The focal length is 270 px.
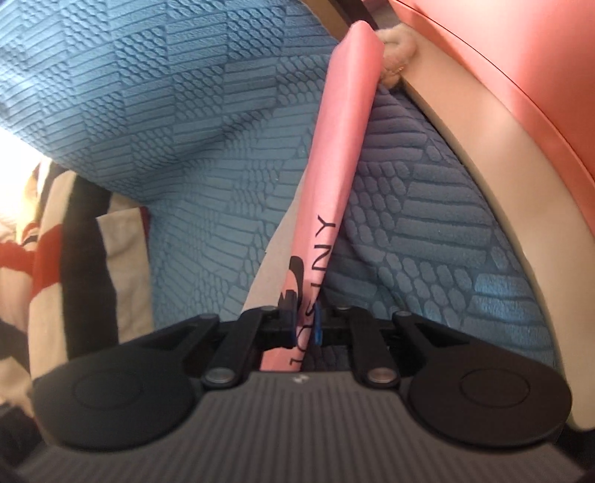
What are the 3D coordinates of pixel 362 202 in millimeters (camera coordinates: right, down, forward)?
(40, -18, 183)

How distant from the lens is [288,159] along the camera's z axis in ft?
0.78

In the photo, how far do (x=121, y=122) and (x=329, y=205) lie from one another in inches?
11.26

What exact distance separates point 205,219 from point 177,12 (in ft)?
0.74

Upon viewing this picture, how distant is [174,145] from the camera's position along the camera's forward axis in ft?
0.99

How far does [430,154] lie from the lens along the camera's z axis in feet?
0.53

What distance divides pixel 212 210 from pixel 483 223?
249 millimetres

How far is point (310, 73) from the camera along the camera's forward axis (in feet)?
0.80

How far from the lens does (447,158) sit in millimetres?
156

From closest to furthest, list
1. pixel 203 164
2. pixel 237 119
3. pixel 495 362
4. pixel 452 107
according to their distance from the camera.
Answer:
pixel 495 362, pixel 452 107, pixel 237 119, pixel 203 164

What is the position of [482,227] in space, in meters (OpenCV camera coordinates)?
(0.100, 0.000, 0.131)

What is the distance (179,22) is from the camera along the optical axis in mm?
196

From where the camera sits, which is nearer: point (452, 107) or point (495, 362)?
point (495, 362)

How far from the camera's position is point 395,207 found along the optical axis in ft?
0.55

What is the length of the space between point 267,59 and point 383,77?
0.13m

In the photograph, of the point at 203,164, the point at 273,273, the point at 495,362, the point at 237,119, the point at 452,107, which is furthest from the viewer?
the point at 203,164

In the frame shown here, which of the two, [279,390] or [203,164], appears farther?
[203,164]

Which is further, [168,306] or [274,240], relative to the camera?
[168,306]

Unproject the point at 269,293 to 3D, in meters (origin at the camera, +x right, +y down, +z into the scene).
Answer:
(-0.024, 0.049, 0.206)

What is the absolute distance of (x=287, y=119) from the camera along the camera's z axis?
0.836 ft

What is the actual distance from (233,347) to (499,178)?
0.535ft

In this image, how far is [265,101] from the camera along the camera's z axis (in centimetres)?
26.9

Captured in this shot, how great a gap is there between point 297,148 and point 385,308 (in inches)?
6.02
